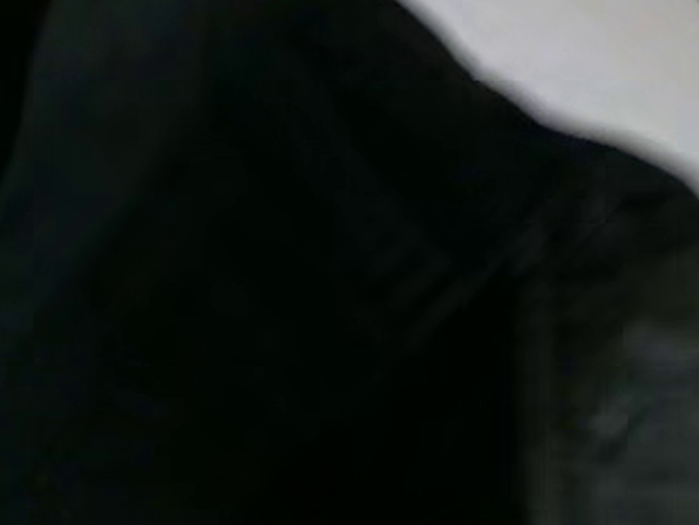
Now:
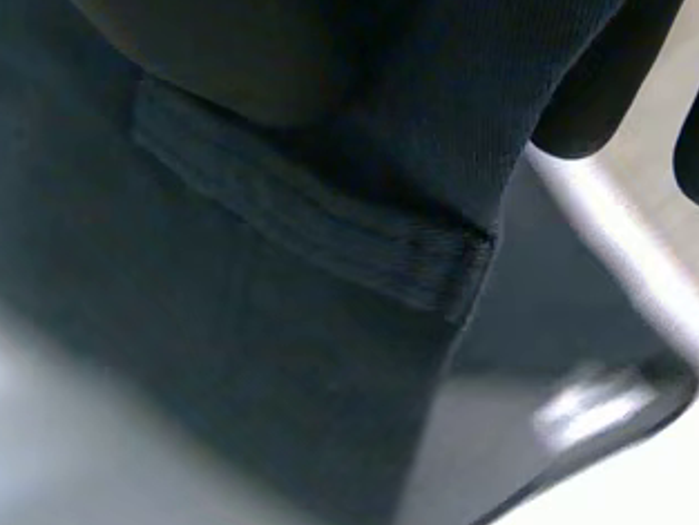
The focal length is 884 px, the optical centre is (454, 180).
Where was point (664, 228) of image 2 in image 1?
out of view
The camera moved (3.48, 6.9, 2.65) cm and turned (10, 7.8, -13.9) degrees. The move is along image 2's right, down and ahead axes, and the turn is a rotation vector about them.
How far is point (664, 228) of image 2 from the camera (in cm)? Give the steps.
Same point in image 1: out of view, so can't triangulate
Depth ~ 59.2 cm
